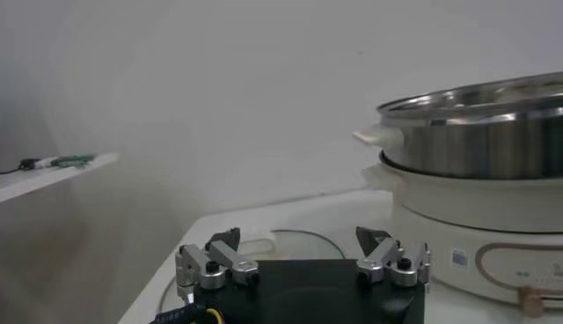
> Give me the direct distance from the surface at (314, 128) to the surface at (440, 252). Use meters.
0.43
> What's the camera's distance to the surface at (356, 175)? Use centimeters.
73
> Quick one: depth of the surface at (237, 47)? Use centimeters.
67
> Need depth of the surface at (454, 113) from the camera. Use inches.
11
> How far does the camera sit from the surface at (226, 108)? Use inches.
28
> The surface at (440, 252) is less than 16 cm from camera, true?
no
